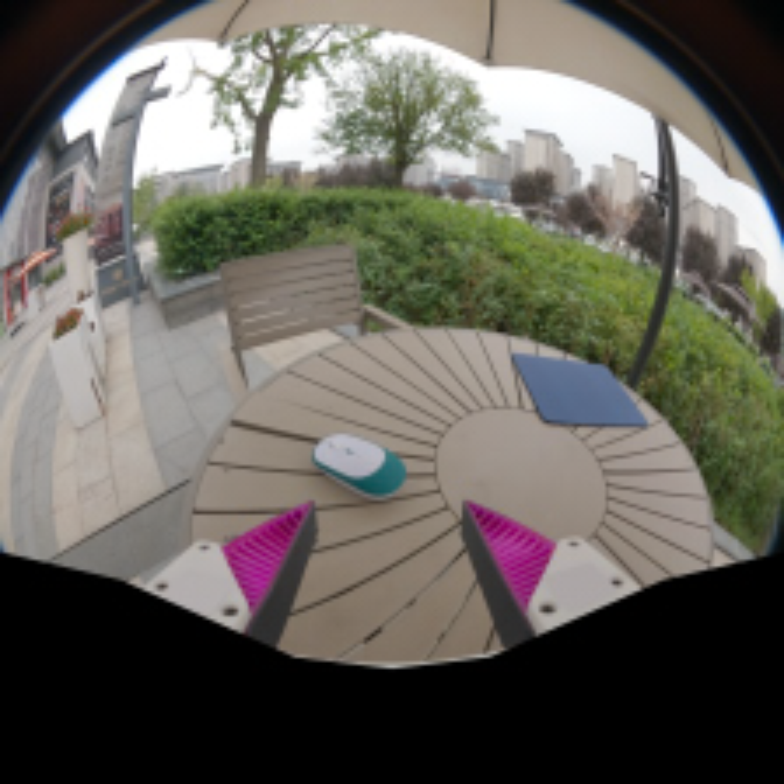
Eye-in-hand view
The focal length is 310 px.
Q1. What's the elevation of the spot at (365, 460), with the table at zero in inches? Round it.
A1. Approx. 1 inch

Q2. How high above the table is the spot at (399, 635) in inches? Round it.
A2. Approx. 0 inches

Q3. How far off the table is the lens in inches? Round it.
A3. Approx. 10 inches

